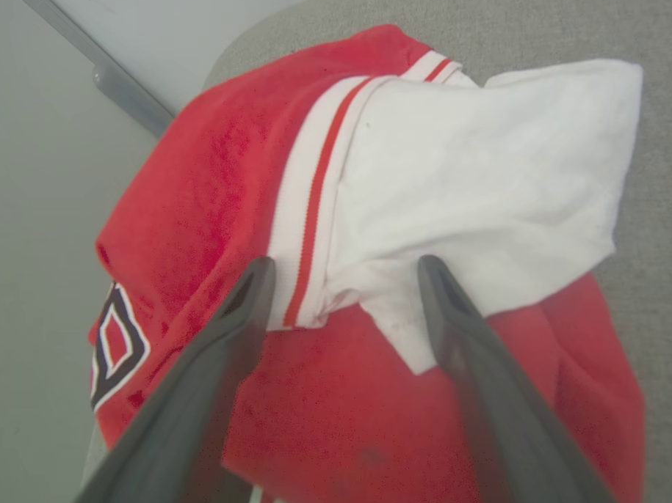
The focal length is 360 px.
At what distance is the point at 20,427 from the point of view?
0.439 metres

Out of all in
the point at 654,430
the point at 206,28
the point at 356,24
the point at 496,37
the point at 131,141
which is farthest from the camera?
the point at 131,141

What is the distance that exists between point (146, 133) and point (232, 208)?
1.894 ft

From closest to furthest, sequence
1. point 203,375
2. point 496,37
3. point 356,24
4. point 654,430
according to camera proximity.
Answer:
1. point 203,375
2. point 654,430
3. point 496,37
4. point 356,24

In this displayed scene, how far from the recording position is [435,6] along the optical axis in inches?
8.51

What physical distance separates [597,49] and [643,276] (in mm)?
116

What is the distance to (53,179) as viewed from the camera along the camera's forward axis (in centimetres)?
47.3

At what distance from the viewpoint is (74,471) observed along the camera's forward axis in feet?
1.628

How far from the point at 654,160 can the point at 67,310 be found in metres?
0.615

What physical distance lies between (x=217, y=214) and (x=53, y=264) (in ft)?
1.555

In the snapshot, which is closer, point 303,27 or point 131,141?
point 303,27

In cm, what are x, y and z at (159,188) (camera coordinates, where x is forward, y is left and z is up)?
(13.1, 6.3, 2.3)

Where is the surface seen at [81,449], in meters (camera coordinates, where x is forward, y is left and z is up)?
(0.506, 0.350, -0.273)

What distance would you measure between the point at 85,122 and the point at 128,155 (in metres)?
0.077

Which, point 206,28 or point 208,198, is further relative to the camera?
point 206,28

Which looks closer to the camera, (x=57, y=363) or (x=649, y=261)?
(x=649, y=261)

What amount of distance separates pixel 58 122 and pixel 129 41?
0.154m

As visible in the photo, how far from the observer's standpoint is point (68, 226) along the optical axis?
1.623ft

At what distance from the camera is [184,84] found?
58.5 cm

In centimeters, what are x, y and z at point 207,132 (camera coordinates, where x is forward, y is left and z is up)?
(13.9, 4.9, 4.6)

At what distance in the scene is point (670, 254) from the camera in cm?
11.3

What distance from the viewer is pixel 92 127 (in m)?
0.517

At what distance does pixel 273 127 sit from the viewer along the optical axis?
136mm
